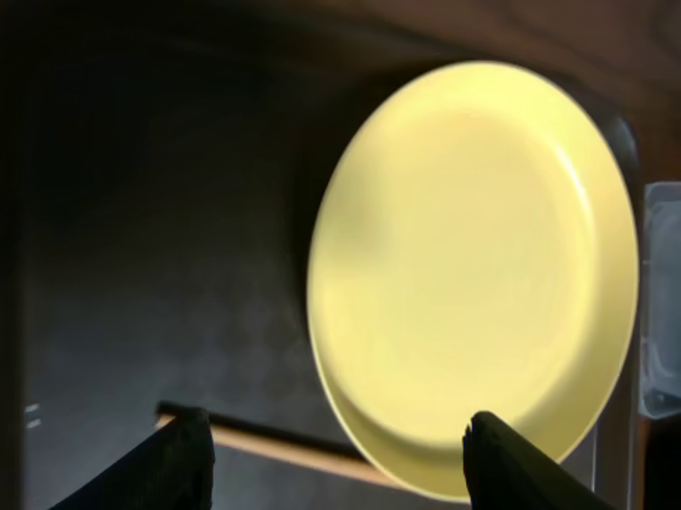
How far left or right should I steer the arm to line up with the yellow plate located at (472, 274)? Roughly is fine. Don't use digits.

six centimetres to the right

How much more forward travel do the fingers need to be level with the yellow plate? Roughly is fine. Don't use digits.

thirteen centimetres

